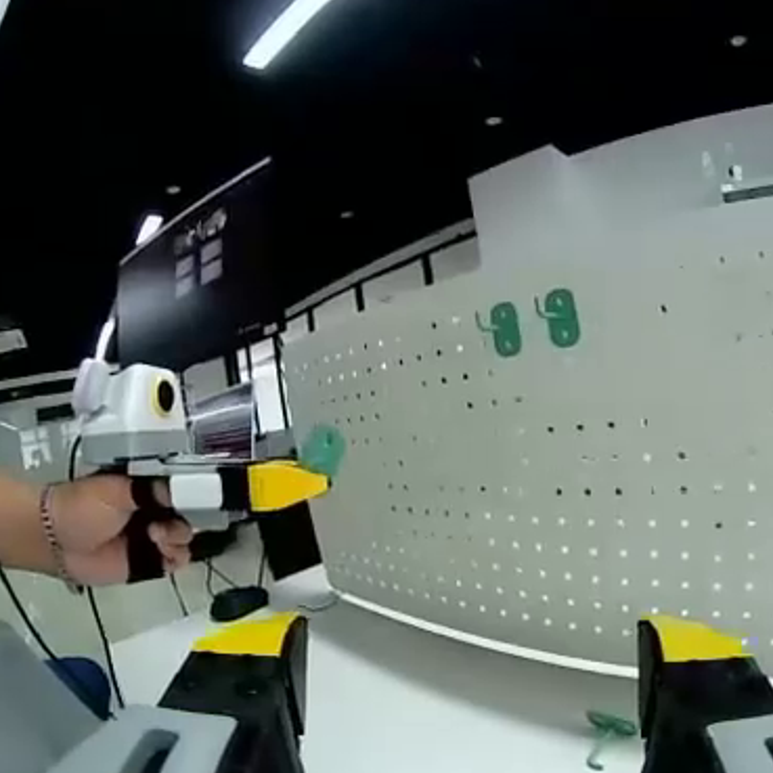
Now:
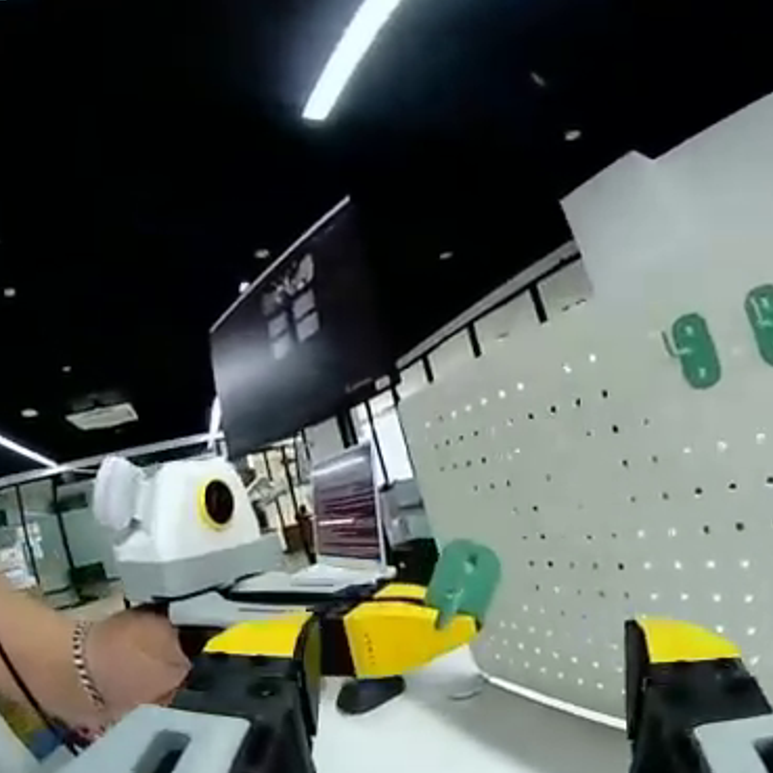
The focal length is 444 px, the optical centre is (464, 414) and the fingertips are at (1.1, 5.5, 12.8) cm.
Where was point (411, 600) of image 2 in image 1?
[290, 465]
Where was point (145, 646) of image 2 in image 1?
[104, 497]
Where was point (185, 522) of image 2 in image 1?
[143, 407]
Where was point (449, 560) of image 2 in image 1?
[314, 438]
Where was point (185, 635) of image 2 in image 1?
[135, 485]
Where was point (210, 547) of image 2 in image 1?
[157, 427]
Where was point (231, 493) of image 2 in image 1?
[173, 391]
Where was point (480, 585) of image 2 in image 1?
[332, 455]
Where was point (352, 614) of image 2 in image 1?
[253, 467]
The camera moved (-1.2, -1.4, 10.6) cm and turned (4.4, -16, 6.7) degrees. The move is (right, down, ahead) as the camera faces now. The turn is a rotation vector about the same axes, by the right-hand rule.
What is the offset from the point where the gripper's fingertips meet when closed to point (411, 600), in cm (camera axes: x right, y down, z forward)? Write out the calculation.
In image 1: (290, 465)
Lens distortion: small
Without the rotation = (290, 465) rotated by (-4.4, 16, -6.7) degrees = (429, 508)
Shift in y = 508 - 600 = -92 px
Pixels from centre = 508 - 414 = 94 px
Depth = (focal length · move down - pixels from centre · move ahead) / shift = (444 · (-1.4) - 94 · 10.6) / (-92) = (-621.6 - 996.4) / (-92) = -1618 / (-92) = 17.6 cm
Right of the camera ≈ -2.2 cm
Down from the camera ≈ 7.9 cm
Offset = (right, down, depth) - fingertips = (-2.2, 7.9, 17.6) - (1.1, 5.5, 12.8) = (-3.3, 2.4, 4.8) cm
Would the fingertips close on that exact spot? no
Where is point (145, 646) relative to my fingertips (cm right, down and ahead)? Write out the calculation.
In image 1: (104, 497)
Lens distortion: too large to triangulate
Estimated depth ≈ 14.6 cm
Right of the camera ≈ -14.9 cm
Down from the camera ≈ 10.8 cm
Offset = (right, down, depth) - fingertips = (-14.9, 10.8, 14.6) - (1.1, 5.5, 12.8) = (-16.0, 5.3, 1.8) cm
Would the fingertips close on that exact spot? no
